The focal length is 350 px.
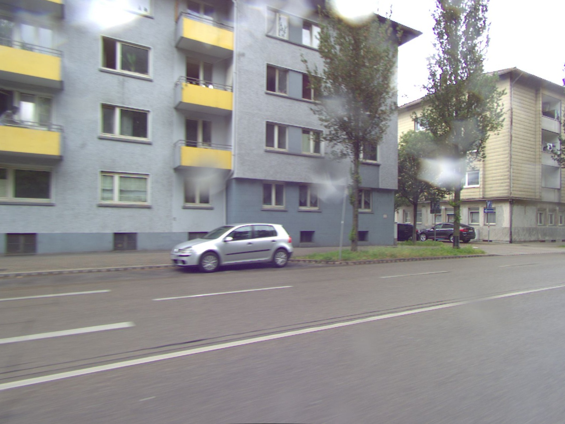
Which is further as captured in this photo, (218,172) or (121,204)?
(218,172)

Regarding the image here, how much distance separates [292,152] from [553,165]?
92.2ft

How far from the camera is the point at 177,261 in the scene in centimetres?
1042

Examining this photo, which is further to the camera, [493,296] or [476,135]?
[476,135]

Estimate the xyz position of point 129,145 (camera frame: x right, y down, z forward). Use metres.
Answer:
(-6.60, -2.73, 14.79)

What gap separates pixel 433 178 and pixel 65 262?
21.7 meters

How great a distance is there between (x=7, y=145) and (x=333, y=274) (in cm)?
1182

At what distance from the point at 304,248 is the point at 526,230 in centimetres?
2317

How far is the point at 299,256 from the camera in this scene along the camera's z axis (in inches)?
555

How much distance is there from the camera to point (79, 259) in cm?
1158

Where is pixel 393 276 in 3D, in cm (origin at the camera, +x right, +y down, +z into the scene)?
(305, 170, 966)

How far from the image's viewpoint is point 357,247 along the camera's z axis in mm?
17763

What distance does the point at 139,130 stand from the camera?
1968 cm

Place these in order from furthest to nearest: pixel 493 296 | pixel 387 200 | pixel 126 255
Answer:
pixel 387 200 → pixel 126 255 → pixel 493 296

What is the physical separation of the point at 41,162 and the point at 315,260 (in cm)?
1117

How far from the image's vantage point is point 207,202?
1663 centimetres

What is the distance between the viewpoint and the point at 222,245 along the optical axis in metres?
10.7

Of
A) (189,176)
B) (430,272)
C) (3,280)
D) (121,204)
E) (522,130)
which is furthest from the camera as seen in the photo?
(522,130)

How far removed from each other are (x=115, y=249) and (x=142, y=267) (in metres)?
4.34

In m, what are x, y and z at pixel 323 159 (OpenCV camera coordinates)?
(2.17, -2.66, 18.55)

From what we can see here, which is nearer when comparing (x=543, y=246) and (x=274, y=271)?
(x=274, y=271)

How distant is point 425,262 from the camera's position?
13319 mm

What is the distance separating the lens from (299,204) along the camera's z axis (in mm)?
18263
